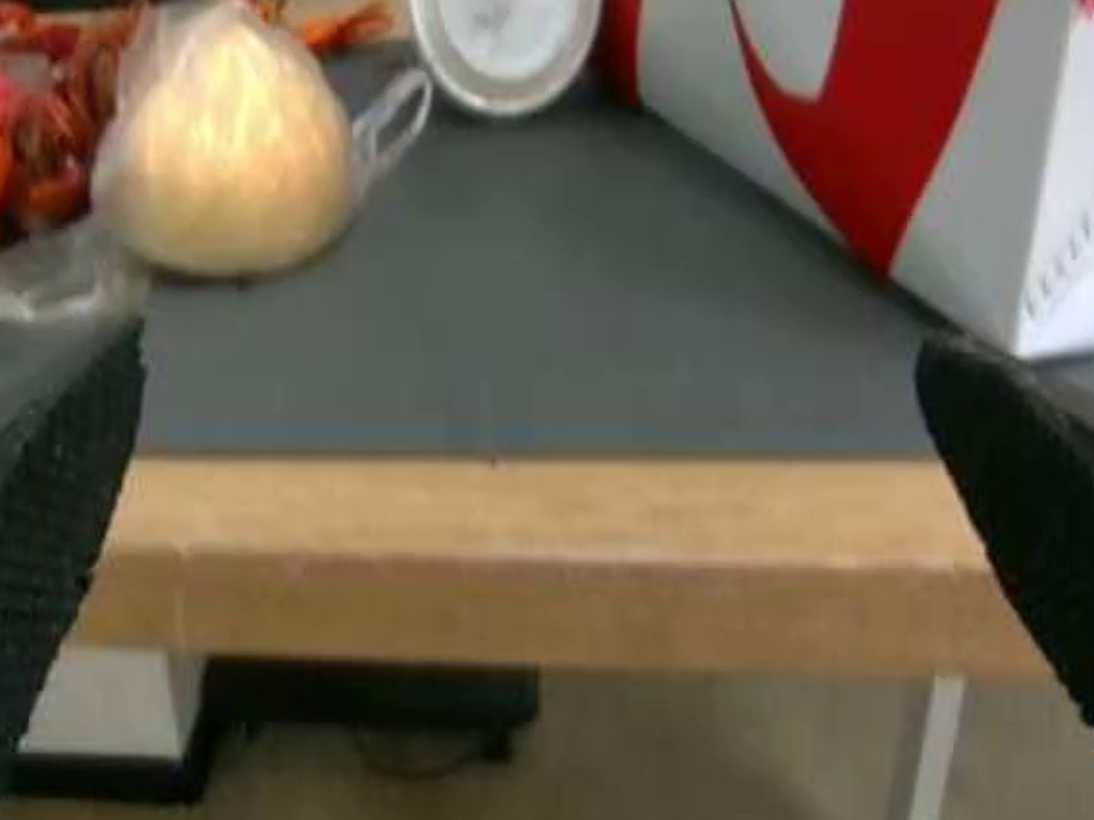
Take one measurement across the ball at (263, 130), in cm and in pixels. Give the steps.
Real size ~ 8.1 cm
Edges: (106, 130), (351, 130)
Apparent size = 351 - 106 = 245 px
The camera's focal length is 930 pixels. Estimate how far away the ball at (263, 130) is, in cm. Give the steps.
Distance = focal length * real size / apparent size = 930 * 8.1 / 245 = 30.7 cm
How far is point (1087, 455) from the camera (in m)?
0.092
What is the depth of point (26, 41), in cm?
50.2
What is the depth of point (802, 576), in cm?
18.5
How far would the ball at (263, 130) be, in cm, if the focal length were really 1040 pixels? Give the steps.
Distance = focal length * real size / apparent size = 1040 * 8.1 / 245 = 34.4 cm
